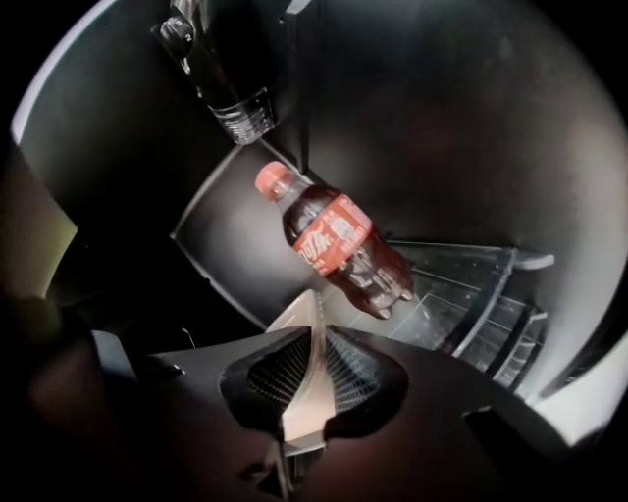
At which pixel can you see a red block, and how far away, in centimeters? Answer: This image doesn't seem to have a red block in it.
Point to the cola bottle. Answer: <338, 244>
